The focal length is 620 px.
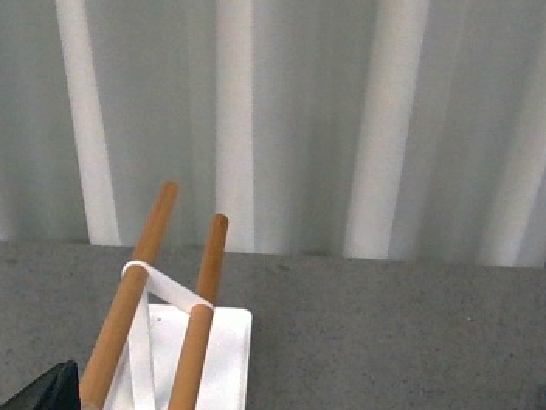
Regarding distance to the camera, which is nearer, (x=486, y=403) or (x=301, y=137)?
(x=486, y=403)

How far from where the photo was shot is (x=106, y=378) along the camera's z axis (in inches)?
11.95

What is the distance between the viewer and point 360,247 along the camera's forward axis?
68.9 centimetres

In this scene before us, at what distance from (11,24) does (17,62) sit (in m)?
0.038

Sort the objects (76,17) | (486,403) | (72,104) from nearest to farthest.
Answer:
(486,403) → (76,17) → (72,104)

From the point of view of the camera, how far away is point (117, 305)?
0.362 meters

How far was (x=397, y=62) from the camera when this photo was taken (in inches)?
22.95

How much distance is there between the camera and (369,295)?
622 millimetres

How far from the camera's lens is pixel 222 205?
0.674 metres

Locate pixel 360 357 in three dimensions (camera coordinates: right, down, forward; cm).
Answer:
(7.7, 13.4, 53.5)

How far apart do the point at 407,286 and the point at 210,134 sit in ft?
0.847

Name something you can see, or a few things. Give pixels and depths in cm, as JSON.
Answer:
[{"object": "desktop", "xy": [397, 392], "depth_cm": 49.7}]

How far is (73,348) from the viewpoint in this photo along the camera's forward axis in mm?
525

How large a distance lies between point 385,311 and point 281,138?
7.83 inches

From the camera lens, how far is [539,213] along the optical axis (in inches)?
25.61

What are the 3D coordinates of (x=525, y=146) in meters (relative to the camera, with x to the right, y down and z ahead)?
(0.254, -0.058, 0.631)

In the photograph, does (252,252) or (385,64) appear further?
(252,252)

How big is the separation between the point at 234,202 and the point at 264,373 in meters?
0.209
